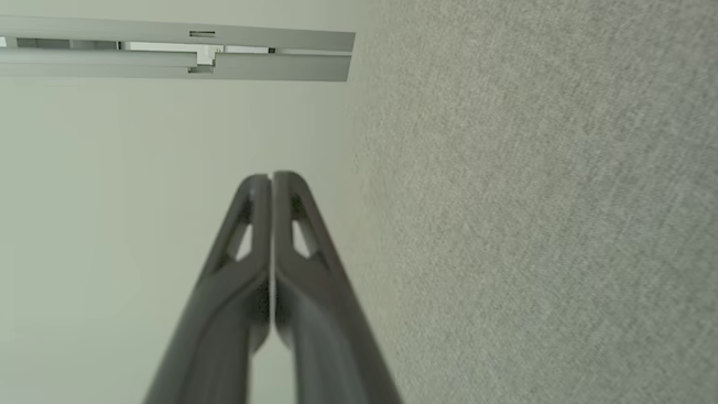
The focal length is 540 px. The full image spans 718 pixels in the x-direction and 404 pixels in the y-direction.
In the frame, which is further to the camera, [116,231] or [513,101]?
[116,231]

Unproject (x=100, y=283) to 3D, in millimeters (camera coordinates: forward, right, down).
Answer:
(922, -460, 150)

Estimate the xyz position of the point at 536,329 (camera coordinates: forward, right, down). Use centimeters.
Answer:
(22.5, 6.5, 4.7)

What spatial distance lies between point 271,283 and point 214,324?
0.012 metres

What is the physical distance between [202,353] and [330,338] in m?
0.017

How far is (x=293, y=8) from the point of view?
0.718m

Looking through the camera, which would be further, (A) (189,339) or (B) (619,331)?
(B) (619,331)

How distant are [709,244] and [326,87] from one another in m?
0.685

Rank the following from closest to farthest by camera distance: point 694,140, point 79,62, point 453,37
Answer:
point 694,140
point 453,37
point 79,62

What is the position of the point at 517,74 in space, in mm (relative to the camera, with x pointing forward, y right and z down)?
(230, 62, -52)

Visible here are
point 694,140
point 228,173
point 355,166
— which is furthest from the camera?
point 228,173

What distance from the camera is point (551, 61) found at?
0.210 m

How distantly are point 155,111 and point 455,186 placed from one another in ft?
1.969

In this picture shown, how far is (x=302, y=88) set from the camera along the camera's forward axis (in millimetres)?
797

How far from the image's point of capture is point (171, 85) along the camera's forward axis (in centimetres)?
73.5

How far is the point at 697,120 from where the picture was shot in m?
0.162

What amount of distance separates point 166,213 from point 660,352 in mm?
797

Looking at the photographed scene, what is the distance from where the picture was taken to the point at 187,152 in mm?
809

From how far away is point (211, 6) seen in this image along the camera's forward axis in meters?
0.685

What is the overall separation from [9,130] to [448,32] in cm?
69.7

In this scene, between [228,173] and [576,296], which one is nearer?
[576,296]

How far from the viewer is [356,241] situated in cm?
40.9

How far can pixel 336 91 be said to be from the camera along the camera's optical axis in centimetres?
81.3
